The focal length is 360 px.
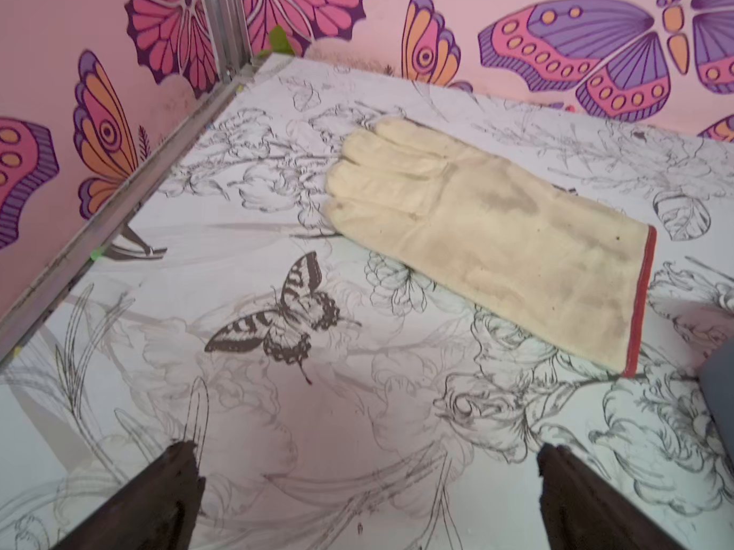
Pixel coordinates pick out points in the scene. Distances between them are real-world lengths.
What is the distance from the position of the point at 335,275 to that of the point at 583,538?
0.188m

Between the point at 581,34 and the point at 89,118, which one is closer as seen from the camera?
the point at 89,118

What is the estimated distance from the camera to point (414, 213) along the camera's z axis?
0.264 metres

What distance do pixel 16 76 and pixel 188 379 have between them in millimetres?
235

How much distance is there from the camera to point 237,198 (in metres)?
0.282

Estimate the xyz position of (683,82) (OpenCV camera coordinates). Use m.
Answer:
(0.328, -0.187, 0.359)

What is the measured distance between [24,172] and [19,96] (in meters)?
0.049

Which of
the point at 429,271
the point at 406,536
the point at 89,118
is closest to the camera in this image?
the point at 406,536

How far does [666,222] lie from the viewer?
29.2 cm

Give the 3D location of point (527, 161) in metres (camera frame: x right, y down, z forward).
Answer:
(0.149, -0.099, 0.326)

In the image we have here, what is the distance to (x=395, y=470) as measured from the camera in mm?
182

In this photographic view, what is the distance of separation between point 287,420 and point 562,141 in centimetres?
34.3

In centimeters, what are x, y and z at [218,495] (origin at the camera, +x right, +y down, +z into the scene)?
(-7.0, 9.7, 17.3)

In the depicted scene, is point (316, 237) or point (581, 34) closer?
point (316, 237)

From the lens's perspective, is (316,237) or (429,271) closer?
(429,271)

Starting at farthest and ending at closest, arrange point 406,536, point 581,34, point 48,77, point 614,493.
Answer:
point 581,34
point 48,77
point 406,536
point 614,493

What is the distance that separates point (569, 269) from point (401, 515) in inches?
7.16

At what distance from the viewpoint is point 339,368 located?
0.210 metres

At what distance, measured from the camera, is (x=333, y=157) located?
0.316 m

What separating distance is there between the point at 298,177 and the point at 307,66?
0.181 m

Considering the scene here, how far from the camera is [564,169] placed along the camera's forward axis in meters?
0.323

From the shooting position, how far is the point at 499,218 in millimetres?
261

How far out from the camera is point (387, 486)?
0.179 metres
